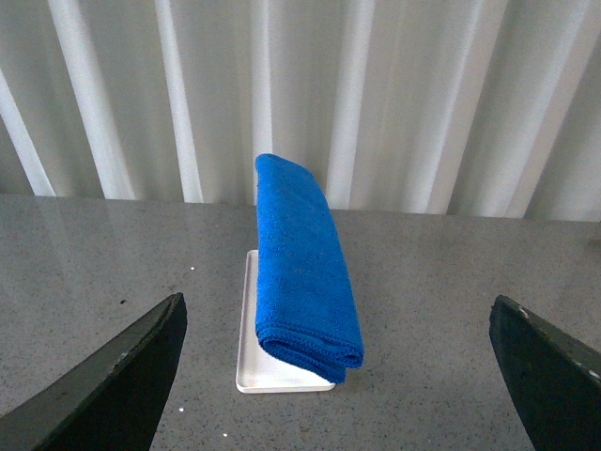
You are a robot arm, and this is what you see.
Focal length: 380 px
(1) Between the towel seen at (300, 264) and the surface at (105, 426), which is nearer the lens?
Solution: Going with the surface at (105, 426).
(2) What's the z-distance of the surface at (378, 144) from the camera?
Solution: The surface at (378, 144) sits about 67.8 centimeters away.
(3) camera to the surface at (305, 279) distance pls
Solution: Depth: 33.5 centimeters.
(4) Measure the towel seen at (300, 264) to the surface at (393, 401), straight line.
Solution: ~17.2 centimeters
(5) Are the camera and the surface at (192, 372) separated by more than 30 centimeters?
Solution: yes
